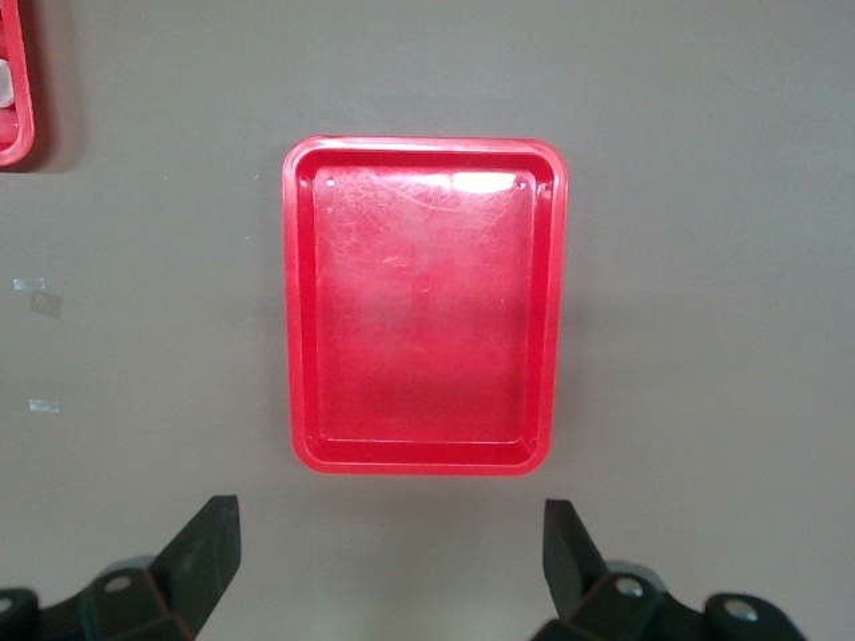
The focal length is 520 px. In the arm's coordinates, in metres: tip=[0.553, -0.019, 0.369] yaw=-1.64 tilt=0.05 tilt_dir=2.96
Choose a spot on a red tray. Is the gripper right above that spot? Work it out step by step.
Red tray: pixel (425, 305)
Where the gripper would land: (418, 320)
Error right in the image ≈ 0.007 m
Error up in the image ≈ 0.016 m
Image right, in the arm's axes = (cos(yaw), sin(yaw)) = (cos(-1.64), sin(-1.64)) = (-0.069, -0.998)
Image up, in the arm's axes = (-sin(yaw), cos(yaw)) = (0.998, -0.069)
Move = error right × image right + error up × image up = 0.007 × (-0.069, -0.998) + 0.016 × (0.998, -0.069) = (0.015, -0.008) m
New position = tip + move = (0.553, -0.019) + (0.015, -0.008) = (0.568, -0.027) m
Distance to move = √(0.015² + (-0.008)²) = 0.017 m
Lined up (within 0.02 m)? 0.017 < 0.02, so yes
